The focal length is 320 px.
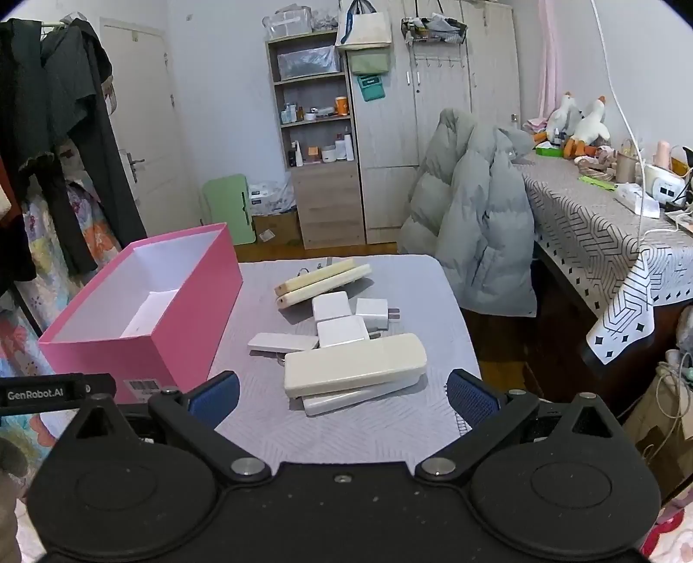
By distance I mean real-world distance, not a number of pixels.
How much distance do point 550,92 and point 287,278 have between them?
72.61 inches

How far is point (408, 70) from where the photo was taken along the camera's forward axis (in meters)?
1.58

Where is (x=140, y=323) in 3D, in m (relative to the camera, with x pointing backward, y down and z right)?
(-0.471, 0.034, -0.341)

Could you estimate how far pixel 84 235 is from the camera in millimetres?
923

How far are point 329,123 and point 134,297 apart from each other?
195.4 centimetres

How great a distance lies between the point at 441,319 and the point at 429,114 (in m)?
1.87

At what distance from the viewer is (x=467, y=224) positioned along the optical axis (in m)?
0.83

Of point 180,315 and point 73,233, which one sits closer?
point 180,315

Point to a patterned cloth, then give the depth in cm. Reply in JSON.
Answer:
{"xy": [607, 225], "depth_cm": 47.7}

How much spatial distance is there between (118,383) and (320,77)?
2.09m

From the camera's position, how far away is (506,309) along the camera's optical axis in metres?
0.99

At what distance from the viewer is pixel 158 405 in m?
0.08

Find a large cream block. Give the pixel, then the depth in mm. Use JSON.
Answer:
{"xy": [355, 366], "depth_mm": 308}

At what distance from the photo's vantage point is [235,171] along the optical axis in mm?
2347

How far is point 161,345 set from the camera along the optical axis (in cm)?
27.2

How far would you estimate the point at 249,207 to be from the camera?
8.075 ft

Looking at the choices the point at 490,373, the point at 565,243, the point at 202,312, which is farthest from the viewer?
the point at 490,373

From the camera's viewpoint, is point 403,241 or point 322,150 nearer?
point 403,241

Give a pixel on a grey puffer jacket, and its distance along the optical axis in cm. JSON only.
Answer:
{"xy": [472, 216], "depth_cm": 81.9}

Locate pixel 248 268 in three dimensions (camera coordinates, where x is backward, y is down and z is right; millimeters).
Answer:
(-580, -65, -173)
